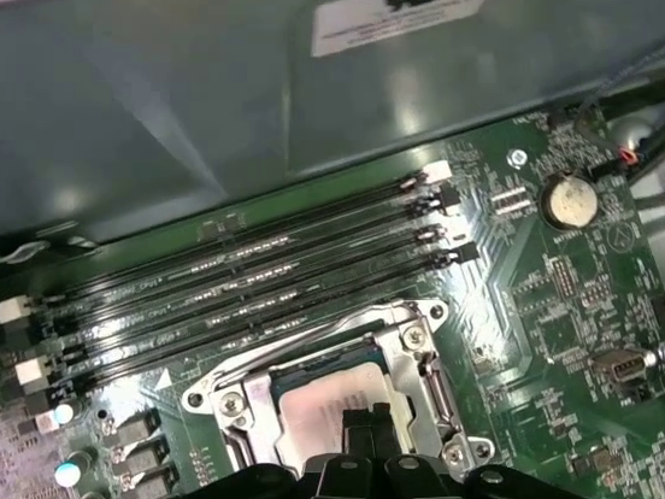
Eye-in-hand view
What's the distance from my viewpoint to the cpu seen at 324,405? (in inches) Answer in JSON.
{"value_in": 6.7}
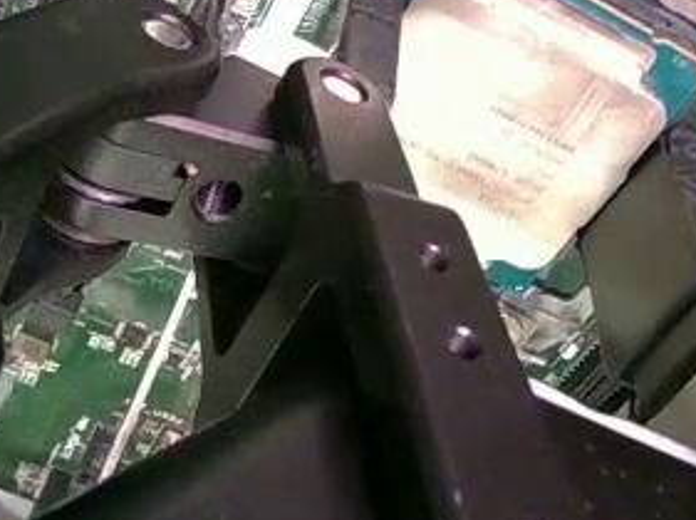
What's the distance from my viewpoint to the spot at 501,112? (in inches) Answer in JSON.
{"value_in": 5.6}
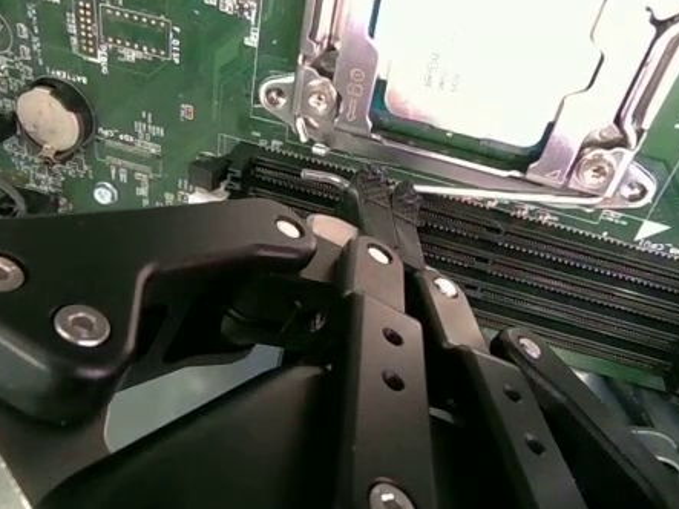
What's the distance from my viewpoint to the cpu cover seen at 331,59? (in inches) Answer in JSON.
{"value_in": 5.7}
